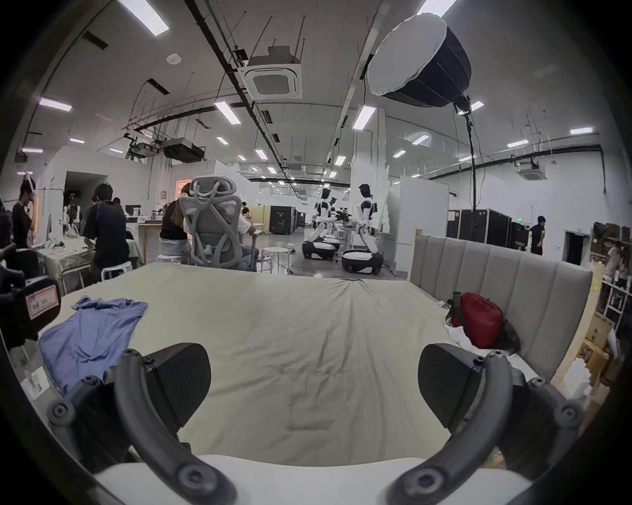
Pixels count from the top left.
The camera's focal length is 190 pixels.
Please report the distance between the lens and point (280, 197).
7.43 m
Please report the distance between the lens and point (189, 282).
0.89 m
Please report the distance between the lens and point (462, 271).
0.71 m
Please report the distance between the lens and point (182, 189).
1.57 m
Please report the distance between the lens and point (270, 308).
0.74 m
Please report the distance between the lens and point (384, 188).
3.68 m
